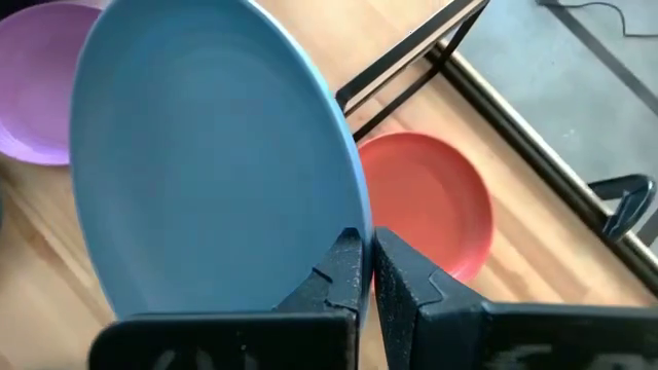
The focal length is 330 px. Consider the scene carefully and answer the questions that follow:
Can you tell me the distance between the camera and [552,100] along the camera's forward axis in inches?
57.93

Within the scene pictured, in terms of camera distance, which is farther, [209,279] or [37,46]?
[37,46]

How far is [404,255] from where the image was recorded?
0.275 ft

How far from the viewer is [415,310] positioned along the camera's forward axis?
0.062 meters

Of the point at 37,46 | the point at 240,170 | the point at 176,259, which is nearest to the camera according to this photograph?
the point at 240,170

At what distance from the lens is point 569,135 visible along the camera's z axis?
1.446m

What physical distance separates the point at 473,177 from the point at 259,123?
1.098 ft

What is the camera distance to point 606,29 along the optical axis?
1575mm

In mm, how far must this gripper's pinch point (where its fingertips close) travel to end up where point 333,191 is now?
21

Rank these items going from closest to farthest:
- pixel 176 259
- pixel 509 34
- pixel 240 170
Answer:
1. pixel 240 170
2. pixel 176 259
3. pixel 509 34

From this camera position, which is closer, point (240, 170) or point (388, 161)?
point (240, 170)

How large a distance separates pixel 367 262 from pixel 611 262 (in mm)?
490

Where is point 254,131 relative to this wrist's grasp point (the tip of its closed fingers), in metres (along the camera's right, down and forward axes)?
(-0.043, -0.041, 0.027)

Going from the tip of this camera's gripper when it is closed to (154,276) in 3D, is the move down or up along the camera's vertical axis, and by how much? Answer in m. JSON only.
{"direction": "down", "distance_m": 0.029}

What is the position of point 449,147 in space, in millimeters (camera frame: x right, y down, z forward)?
(139, -46, 404)

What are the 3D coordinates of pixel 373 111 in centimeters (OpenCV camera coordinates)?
(5.0, -9.6, 43.5)

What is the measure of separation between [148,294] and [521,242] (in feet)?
1.379

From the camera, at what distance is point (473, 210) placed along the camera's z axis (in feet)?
1.325

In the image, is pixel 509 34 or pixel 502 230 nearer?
pixel 502 230

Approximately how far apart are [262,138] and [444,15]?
0.208m

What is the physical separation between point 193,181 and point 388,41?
213mm

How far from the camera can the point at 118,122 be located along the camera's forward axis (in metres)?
0.168

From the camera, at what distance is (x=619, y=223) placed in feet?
1.349

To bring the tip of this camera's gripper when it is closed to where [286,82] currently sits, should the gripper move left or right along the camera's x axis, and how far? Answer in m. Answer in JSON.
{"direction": "left", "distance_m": 0.029}

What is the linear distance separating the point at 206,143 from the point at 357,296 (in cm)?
11.3

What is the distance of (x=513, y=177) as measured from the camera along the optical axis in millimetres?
439

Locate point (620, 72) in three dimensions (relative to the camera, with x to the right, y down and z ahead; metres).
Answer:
(1.327, -0.527, 1.538)
